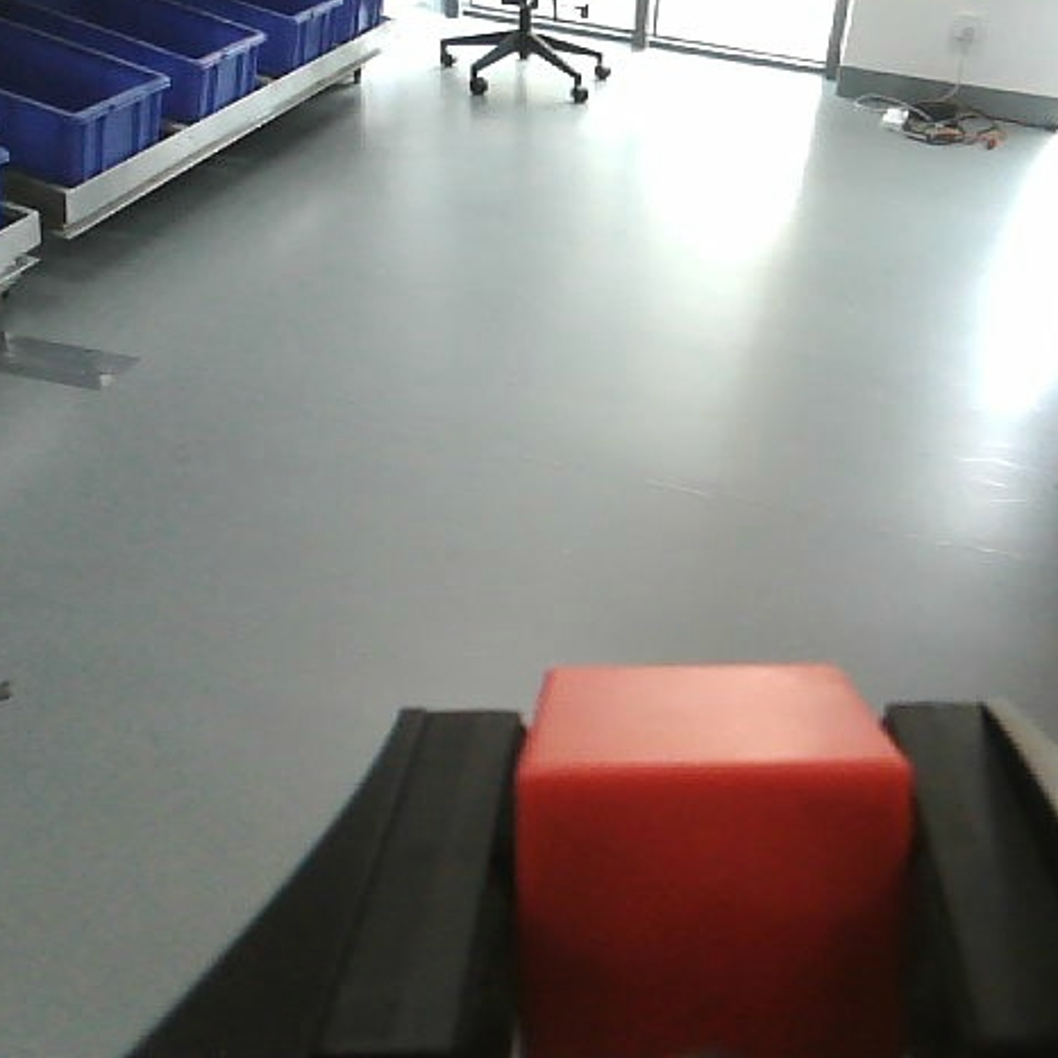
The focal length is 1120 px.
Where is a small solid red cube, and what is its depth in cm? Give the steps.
Position in the image: (716, 813)
Edges: (518, 861), (907, 861)
Span in the image = 907 - 518 = 389 px
True span ~ 3.2 cm
Depth = focal length * true span / span in the image = 1120 * 3.2 / 389 = 9.2 cm
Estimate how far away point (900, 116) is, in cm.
431.4
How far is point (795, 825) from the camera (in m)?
0.091
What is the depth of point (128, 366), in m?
2.143
